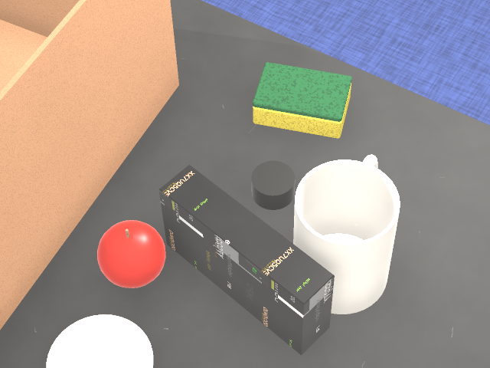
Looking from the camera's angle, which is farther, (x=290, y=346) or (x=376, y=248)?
(x=290, y=346)

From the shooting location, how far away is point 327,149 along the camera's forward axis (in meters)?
1.003

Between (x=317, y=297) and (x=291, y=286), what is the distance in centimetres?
2.4

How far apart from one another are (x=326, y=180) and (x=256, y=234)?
8.0 cm

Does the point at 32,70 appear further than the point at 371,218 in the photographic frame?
No

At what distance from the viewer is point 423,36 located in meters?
2.377

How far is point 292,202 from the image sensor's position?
966 millimetres

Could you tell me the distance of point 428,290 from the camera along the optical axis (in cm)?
90.7

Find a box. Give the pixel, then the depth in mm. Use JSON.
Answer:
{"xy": [247, 258], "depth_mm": 827}

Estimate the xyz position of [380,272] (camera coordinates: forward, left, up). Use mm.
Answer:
(862, -115, -75)

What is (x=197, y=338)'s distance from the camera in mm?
883

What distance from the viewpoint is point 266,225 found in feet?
2.775

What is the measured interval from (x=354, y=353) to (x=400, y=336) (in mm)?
42

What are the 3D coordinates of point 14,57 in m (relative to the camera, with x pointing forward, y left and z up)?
(1.082, 0.244, 0.134)

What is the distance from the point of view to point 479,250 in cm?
93.0

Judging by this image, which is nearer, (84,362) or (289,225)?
(84,362)

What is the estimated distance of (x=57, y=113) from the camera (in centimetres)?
84.4

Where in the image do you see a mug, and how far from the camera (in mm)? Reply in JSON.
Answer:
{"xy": [348, 217], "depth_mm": 917}
